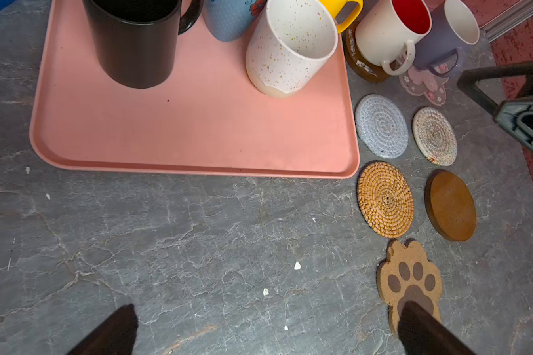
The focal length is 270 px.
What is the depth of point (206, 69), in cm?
34.4
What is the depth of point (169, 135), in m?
0.303
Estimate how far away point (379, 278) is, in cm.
36.0
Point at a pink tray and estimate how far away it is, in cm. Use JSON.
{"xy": [200, 124], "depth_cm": 32.2}
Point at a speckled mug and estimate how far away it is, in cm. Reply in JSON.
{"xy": [280, 71], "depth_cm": 30.6}
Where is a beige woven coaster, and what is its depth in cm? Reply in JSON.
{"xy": [385, 200], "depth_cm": 40.0}
